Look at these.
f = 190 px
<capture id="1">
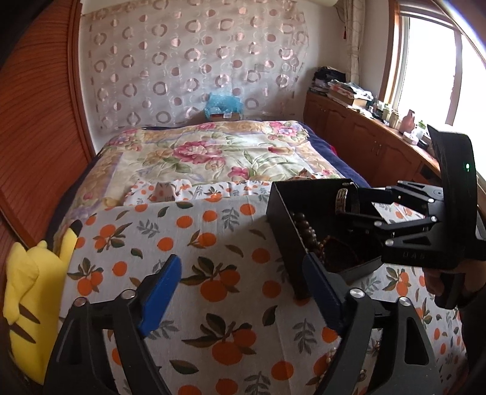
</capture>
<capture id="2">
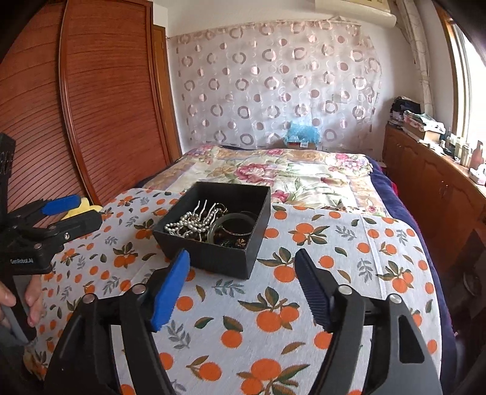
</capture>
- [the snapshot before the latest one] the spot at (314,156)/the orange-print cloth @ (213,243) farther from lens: The spot at (314,156)
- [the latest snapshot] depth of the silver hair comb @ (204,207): 289 mm
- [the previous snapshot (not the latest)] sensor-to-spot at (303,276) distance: 159 mm
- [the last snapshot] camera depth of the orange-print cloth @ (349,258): 216 mm
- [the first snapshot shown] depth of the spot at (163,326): 143 mm
